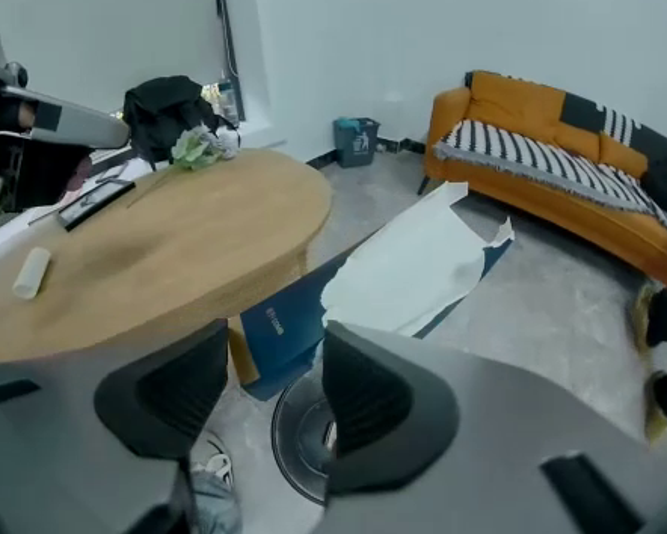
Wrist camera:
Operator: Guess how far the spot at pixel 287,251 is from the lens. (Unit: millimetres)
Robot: 298 mm
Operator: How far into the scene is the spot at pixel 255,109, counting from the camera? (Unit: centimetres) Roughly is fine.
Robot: 92 cm
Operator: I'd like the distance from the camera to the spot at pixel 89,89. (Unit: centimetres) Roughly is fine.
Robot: 37 cm
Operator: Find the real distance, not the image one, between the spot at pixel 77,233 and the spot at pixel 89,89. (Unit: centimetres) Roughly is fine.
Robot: 71 cm
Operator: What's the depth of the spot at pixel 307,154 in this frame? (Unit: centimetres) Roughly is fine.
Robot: 124 cm
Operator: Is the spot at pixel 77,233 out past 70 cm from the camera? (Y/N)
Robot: N
